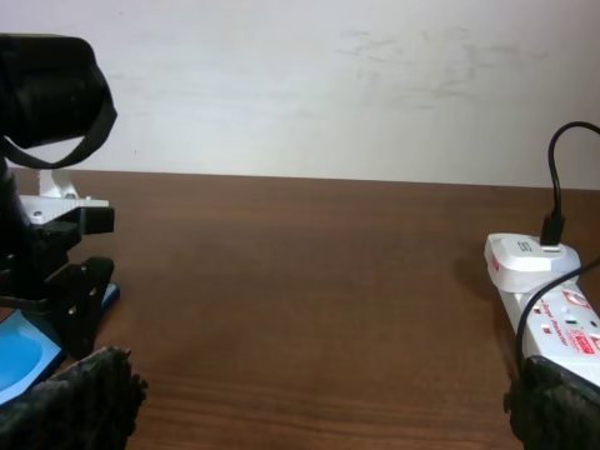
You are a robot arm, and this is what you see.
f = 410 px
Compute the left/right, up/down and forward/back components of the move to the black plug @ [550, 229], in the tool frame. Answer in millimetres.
189 millimetres right, 76 millimetres down, 242 millimetres forward.
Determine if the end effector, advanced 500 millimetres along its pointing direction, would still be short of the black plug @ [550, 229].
Nope.
